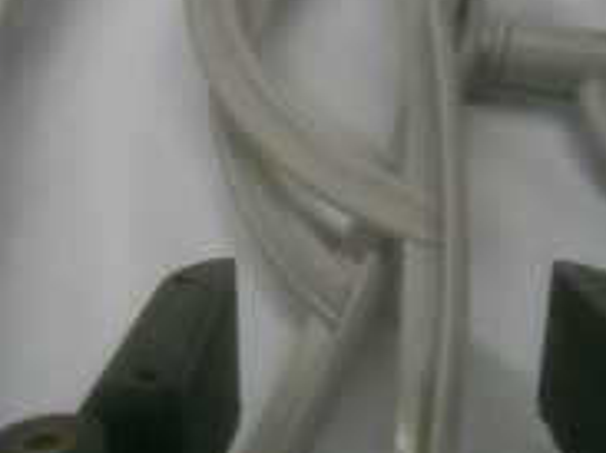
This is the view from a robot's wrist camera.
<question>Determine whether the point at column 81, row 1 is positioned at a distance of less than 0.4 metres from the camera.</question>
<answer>yes</answer>
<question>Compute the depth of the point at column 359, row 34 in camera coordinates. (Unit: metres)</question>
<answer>Depth: 0.159 metres.</answer>
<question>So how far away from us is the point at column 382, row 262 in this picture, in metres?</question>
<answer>It's about 0.127 metres away.</answer>
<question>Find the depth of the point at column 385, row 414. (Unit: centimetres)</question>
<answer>Approximately 12.4 centimetres.</answer>
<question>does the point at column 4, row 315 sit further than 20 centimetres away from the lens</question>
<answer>no</answer>
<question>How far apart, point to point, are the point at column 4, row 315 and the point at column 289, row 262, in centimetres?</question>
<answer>Best guess: 5.9 centimetres.</answer>
